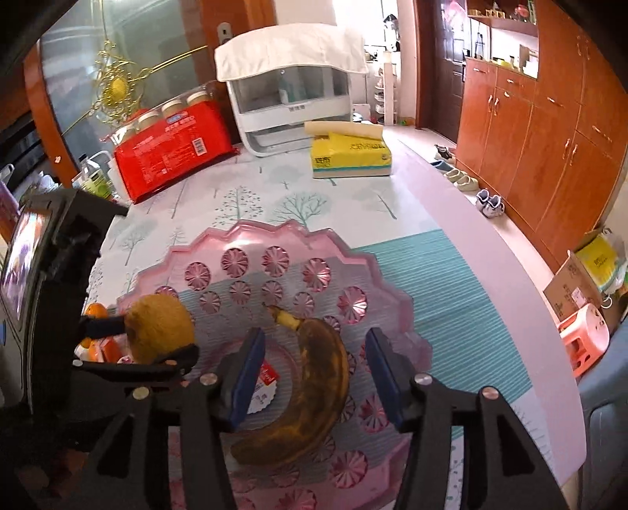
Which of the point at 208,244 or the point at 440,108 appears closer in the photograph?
the point at 208,244

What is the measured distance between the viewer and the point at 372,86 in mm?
2448

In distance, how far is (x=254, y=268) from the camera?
0.752 ft

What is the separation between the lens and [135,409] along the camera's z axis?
5.2 cm

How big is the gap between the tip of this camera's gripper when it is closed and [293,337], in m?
0.087

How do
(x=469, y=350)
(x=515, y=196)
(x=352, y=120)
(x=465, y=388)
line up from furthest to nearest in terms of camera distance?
1. (x=515, y=196)
2. (x=352, y=120)
3. (x=469, y=350)
4. (x=465, y=388)

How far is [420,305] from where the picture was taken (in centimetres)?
22.3

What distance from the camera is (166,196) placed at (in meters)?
0.452

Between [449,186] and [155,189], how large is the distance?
0.627 meters

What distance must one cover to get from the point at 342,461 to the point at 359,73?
1.854 feet

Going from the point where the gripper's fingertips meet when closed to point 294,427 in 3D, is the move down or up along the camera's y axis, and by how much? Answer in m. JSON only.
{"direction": "down", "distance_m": 0.064}

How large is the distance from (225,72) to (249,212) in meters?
0.280

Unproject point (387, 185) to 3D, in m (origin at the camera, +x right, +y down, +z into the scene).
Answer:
(0.119, -0.137, 0.361)

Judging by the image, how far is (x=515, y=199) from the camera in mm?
1199

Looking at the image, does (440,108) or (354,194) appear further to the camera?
(440,108)

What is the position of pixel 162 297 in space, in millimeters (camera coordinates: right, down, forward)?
(-120, 22, 161)

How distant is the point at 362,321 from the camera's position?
176 mm

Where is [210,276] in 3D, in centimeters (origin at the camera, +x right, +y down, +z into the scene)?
(-10.5, 0.6, 22.8)

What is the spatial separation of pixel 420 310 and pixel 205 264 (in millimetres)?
221

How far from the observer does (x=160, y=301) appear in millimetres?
156

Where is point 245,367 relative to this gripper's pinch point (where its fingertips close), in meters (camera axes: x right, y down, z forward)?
(-0.028, 0.001, -0.044)

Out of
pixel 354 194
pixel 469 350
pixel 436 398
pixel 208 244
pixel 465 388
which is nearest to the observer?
pixel 436 398

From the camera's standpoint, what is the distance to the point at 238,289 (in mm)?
230

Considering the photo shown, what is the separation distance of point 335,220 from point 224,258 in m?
0.159

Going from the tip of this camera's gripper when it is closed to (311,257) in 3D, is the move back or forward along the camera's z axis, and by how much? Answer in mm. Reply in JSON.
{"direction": "forward", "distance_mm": 81}

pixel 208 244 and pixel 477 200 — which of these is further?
pixel 477 200

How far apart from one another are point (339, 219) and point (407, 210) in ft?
0.328
